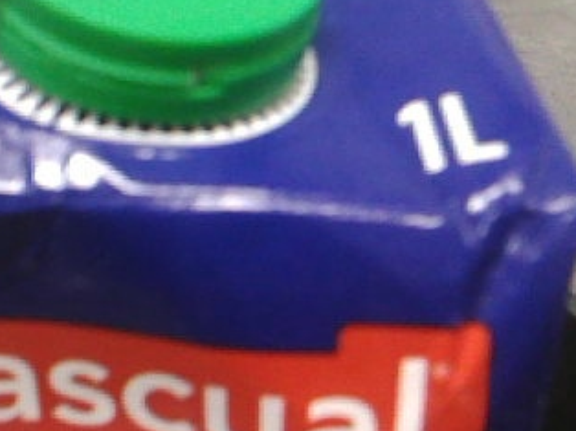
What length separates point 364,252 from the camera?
60 millimetres

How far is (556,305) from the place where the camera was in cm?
6.6

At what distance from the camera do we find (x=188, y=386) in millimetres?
65

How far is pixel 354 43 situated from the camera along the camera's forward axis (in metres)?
0.070

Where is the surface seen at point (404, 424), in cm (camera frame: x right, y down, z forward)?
(0.8, 1.5, 6.7)

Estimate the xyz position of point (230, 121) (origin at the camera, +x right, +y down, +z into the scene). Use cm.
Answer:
(-0.4, -0.7, 6.3)

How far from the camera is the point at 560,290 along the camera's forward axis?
6.6 cm

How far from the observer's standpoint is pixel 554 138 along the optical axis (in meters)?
0.066

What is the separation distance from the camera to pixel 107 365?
0.064 m

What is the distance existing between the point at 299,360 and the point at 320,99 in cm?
1.8

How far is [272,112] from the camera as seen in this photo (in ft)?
0.210

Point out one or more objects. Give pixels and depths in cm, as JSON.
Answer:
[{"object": "carton", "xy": [149, 294], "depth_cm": 6.0}]

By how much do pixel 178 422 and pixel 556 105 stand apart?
552 millimetres

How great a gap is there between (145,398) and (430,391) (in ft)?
0.066
